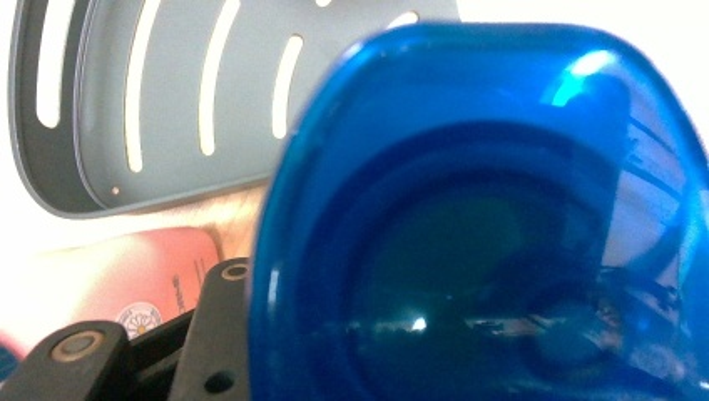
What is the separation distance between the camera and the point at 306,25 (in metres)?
0.199

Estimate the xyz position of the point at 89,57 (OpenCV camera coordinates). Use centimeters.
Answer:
(-14.3, -7.8, 19.5)

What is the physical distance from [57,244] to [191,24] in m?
0.143

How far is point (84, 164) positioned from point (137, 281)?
0.110 metres

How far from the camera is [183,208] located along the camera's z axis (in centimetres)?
20.1

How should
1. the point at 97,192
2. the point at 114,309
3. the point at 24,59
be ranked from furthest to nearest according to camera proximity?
the point at 97,192, the point at 24,59, the point at 114,309

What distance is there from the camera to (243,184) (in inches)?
6.72

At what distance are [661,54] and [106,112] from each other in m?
0.313

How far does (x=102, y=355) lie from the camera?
53mm

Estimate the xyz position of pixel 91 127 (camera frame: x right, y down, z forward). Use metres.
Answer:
(-0.143, -0.040, 0.196)

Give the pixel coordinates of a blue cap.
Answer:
[475, 219]

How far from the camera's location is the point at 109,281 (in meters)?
0.118

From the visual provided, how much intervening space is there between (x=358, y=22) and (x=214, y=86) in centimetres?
8.6

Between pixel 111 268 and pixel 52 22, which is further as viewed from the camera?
pixel 52 22

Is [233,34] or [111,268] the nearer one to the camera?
[111,268]

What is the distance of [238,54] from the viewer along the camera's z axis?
0.198m

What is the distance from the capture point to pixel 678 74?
206 mm

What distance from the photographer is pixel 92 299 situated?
0.111 meters
